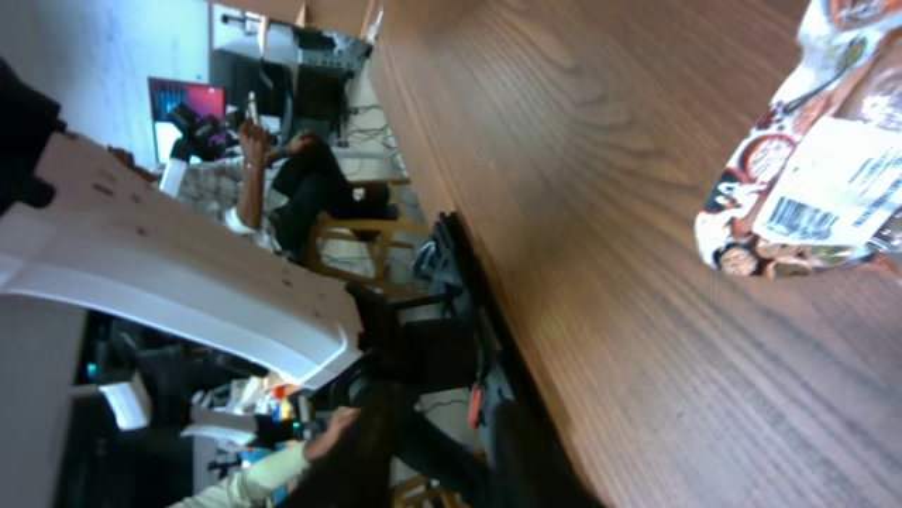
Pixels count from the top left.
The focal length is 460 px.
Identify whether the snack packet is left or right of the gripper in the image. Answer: Right.
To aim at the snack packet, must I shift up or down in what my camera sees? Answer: Up.
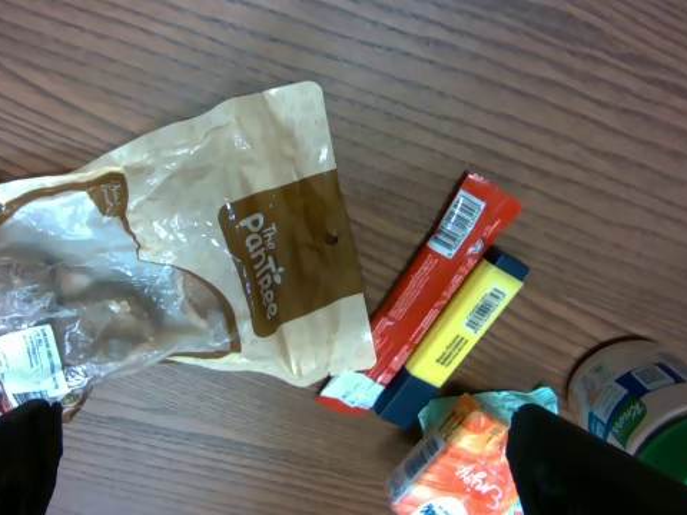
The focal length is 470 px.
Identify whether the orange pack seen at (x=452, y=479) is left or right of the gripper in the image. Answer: Right.
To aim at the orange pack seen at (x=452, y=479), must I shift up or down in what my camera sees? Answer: Down.
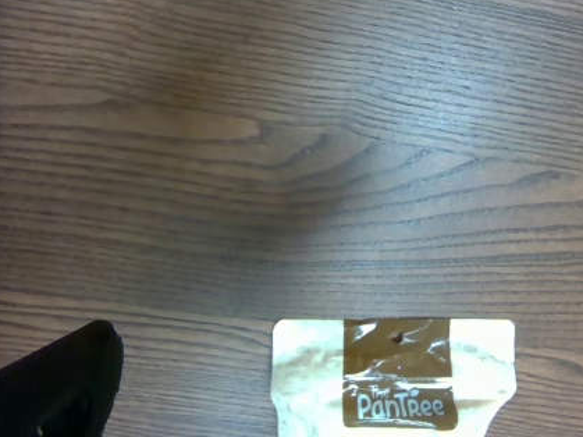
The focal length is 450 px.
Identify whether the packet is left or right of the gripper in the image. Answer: Right.
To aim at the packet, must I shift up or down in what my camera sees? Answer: Down.
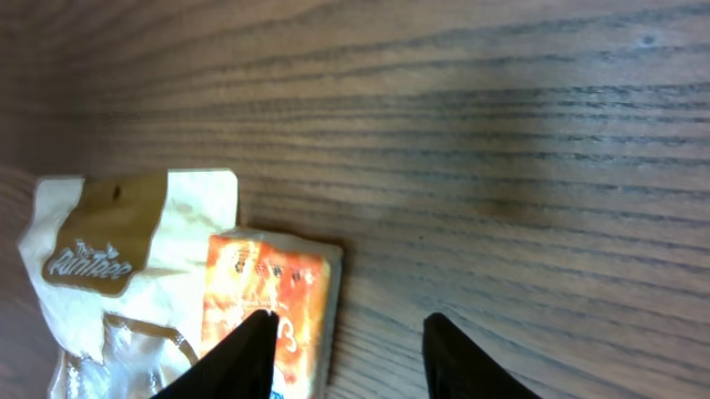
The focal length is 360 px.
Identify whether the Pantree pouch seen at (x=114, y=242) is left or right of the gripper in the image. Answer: Left.
